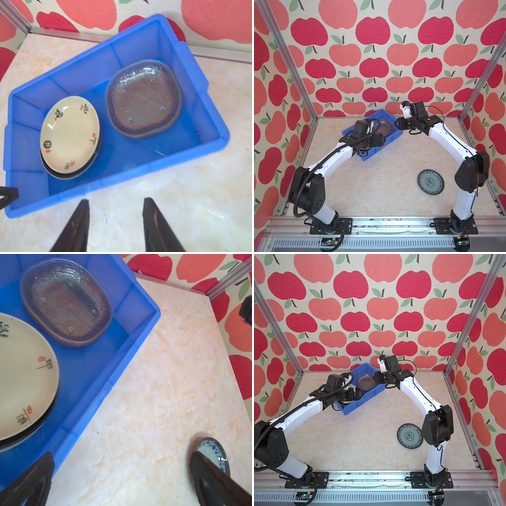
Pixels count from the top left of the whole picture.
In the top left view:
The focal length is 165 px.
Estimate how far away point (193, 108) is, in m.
0.28
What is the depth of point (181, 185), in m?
0.29
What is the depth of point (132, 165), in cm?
32.2
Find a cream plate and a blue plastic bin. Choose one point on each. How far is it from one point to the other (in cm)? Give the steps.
Cream plate: at (70, 136), depth ≈ 37.7 cm
Blue plastic bin: at (114, 180), depth ≈ 23.3 cm
Offset across the image ≈ 11.1 cm
Depth offset = 37.7 − 23.3 = 14.4 cm
Total distance = √(offset across the image² + depth offset²) = √(11.1² + 14.4²) = 18.2 cm
